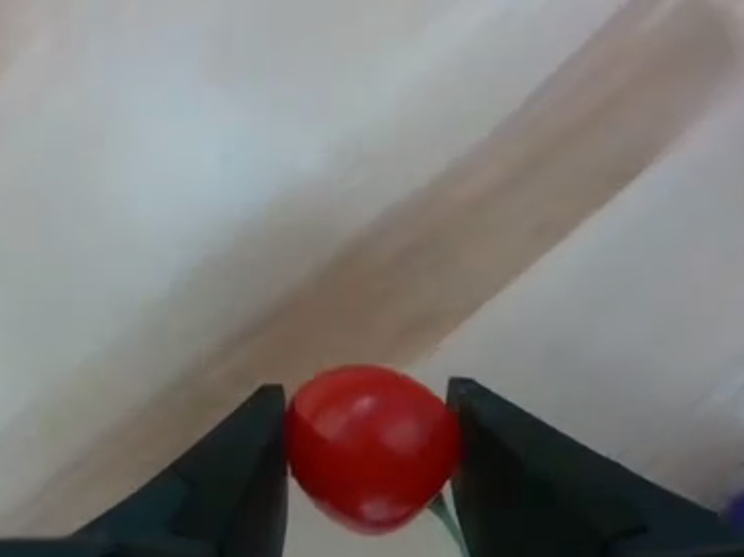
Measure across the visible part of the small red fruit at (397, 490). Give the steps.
True span: about 2.1 cm
Edges: (363, 534), (455, 416)
Span in the image = sqrt((455 - 363)^2 + (534 - 416)^2) = 150 px
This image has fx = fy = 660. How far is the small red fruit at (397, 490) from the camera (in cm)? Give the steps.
Distance = focal length * true span / span in the image = 660 * 2.1 / 150 = 9.2 cm
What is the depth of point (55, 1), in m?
0.12
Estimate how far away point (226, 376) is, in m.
0.13
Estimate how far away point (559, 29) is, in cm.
13.1
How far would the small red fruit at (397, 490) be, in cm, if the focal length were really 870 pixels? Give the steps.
Distance = focal length * true span / span in the image = 870 * 2.1 / 150 = 12.2 cm
